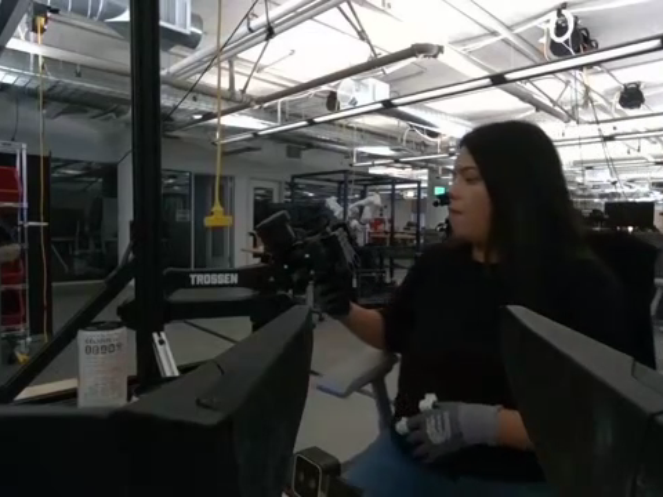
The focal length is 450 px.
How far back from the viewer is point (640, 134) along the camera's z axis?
4.14 meters

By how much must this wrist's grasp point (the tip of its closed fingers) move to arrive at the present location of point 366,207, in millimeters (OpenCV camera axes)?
(367, -454, 4652)

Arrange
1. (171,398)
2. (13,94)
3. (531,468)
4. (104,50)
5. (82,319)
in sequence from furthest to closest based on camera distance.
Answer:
1. (13,94)
2. (104,50)
3. (82,319)
4. (531,468)
5. (171,398)

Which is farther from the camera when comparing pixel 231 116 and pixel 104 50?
pixel 231 116

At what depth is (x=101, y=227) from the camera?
485.1 cm

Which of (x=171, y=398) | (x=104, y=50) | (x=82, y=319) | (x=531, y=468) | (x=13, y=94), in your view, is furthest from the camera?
(x=13, y=94)

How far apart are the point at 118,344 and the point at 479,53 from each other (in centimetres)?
405.2

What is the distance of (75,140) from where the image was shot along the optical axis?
15.634 feet

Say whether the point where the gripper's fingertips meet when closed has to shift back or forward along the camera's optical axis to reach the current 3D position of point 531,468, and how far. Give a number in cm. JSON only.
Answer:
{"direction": "forward", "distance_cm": 46.8}

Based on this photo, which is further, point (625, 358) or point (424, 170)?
point (424, 170)

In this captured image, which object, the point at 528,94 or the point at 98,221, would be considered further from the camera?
the point at 98,221

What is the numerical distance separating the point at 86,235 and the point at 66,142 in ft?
3.09

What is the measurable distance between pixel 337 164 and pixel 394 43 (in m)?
1.72

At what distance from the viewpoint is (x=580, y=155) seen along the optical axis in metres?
4.37

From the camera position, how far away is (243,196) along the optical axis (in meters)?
5.11

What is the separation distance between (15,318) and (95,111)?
8.028ft

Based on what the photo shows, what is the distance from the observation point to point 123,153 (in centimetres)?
495.9

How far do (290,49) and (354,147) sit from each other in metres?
1.44

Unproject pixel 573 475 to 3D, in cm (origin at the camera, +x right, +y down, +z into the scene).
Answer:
(4.2, 3.9, 7.3)

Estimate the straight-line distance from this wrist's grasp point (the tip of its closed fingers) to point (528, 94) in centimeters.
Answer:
474.3

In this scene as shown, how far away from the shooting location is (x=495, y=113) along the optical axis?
482.7 centimetres

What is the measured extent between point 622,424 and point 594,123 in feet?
16.82

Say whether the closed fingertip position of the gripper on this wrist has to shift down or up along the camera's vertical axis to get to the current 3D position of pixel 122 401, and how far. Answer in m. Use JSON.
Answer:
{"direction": "down", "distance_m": 0.183}

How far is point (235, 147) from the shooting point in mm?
5086

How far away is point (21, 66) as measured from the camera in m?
4.32

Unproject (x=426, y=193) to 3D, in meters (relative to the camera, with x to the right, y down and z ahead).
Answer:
(1.043, -0.597, 4.822)

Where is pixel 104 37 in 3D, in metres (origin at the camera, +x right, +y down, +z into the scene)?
(-1.968, -1.841, 4.100)
